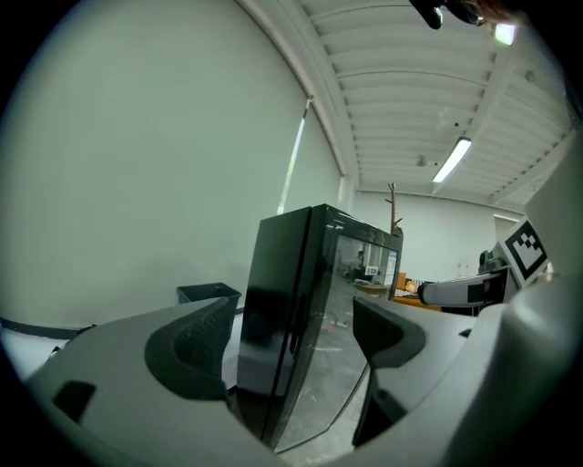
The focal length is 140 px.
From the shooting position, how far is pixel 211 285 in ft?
2.087

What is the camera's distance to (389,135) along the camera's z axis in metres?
1.696

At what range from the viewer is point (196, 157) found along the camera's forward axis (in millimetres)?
490

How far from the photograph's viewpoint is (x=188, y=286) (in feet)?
1.722

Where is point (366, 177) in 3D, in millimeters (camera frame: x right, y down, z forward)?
(1806, -1337, 3097)

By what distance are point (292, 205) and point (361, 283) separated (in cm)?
103.4

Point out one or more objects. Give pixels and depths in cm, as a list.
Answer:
- fridge [300, 310]: 22.0 cm

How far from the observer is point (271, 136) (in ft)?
2.811

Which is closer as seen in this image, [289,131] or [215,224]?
[215,224]

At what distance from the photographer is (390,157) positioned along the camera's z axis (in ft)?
7.111

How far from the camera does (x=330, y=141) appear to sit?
6.011 feet

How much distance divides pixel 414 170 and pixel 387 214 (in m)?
1.248

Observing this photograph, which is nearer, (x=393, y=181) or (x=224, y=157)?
(x=224, y=157)

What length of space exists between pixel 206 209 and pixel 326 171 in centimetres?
176.8

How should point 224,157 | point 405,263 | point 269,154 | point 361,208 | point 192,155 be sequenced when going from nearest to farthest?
point 192,155 < point 224,157 < point 269,154 < point 405,263 < point 361,208

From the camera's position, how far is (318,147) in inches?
60.85

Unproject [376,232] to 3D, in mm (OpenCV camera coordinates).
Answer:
(196, 3, 301)

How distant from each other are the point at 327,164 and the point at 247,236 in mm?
1669
